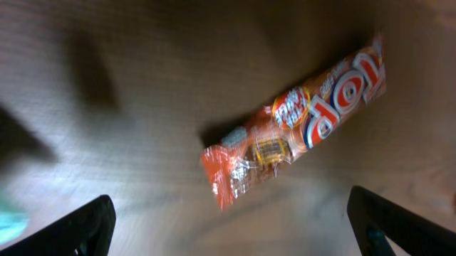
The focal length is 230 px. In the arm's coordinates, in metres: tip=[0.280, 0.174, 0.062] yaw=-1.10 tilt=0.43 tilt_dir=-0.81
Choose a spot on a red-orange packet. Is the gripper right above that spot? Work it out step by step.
Red-orange packet: at (293, 123)
Spot straight below the gripper: (185, 149)
Offset right in the image ≈ 0.077 m
Offset up in the image ≈ 0.014 m
Image right, in the arm's axes = (cos(yaw), sin(yaw)) = (cos(-1.10), sin(-1.10)) = (0.454, -0.891)
Image up, in the arm's axes = (-sin(yaw), cos(yaw)) = (0.891, 0.454)
Move = offset right × image right + offset up × image up = 0.077 × (0.454, -0.891) + 0.014 × (0.891, 0.454) = (0.047, -0.062) m
Target = tip + move = (0.280, 0.174) + (0.047, -0.062) = (0.327, 0.112) m
Distance to move = √(0.047² + (-0.062)²) = 0.078 m
Lined up (within 0.02 m)? 0.078 ≥ 0.02, so no
